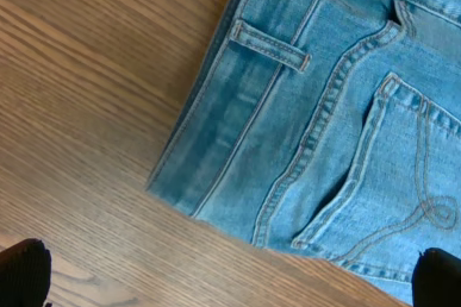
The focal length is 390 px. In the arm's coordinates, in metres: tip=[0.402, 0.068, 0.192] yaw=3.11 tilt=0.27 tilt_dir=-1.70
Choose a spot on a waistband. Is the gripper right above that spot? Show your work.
Waistband: pixel (223, 114)
Going straight down, the gripper lands at: (226, 138)
Error right in the picture ~ -0.002 m
Error up in the picture ~ 0.014 m
Picture right, in the arm's axes = (cos(yaw), sin(yaw)) = (cos(3.11), sin(3.11)) = (-1.000, 0.032)
Picture up, in the arm's axes = (-sin(yaw), cos(yaw)) = (-0.032, -1.000)
Move = error right * picture right + error up * picture up = -0.002 * (-1.000, 0.032) + 0.014 * (-0.032, -1.000) = (0.002, -0.014) m
Goal = tip + move = (0.402, 0.068) + (0.002, -0.014) = (0.404, 0.054) m
Length of the move = sqrt(0.002**2 + (-0.014)**2) = 0.014 m
Lined up (within 0.02 m)? 0.014 < 0.02, so yes
